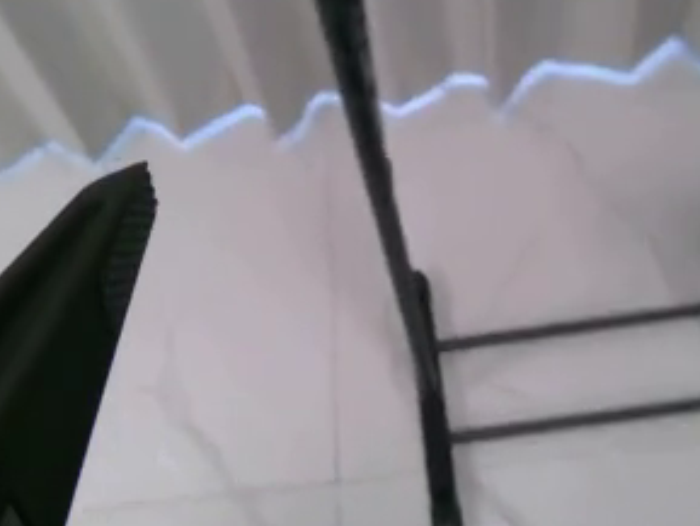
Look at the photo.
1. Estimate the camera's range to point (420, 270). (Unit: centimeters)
124.2 cm
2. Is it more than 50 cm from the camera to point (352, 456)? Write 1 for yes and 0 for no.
1
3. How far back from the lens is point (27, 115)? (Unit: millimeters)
1437 mm
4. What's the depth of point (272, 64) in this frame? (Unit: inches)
53.4 in
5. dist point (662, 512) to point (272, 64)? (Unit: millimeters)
921 mm
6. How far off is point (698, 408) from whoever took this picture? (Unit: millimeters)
1068 mm
